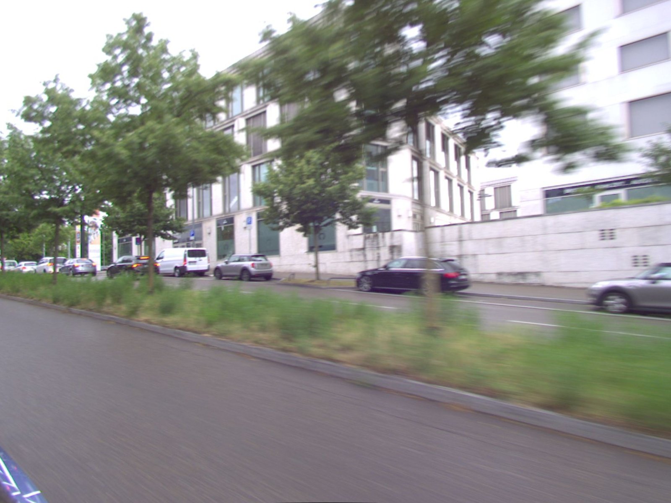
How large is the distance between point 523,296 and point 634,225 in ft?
21.7

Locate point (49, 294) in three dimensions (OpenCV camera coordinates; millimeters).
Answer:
(-9452, 1359, 13680)

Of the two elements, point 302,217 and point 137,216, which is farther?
point 137,216

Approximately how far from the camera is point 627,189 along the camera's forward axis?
2148 cm

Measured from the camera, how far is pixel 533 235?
19663 millimetres

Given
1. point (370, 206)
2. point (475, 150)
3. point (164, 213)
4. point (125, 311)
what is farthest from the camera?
point (164, 213)

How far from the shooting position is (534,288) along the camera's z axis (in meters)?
17.4

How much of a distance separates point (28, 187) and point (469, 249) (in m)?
19.7

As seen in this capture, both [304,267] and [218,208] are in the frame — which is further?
[218,208]

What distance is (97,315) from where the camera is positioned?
10.1 metres

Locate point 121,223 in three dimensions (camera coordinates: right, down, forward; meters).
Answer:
(-16.84, -2.15, 32.64)

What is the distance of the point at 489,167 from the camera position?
6097mm

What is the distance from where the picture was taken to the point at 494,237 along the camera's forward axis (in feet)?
68.2

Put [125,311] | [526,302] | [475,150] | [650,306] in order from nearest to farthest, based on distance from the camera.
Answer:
[475,150], [125,311], [650,306], [526,302]

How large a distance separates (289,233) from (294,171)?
10.9m

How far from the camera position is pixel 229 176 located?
10.9m

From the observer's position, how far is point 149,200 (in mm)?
11296

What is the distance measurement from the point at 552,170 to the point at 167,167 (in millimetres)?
20893

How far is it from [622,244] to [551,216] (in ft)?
9.70

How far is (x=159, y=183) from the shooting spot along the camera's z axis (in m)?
11.7

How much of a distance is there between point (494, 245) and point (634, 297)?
9636 millimetres

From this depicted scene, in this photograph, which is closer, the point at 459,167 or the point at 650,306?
the point at 650,306

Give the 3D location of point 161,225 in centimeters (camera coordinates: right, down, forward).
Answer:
(-1302, -191, 3115)
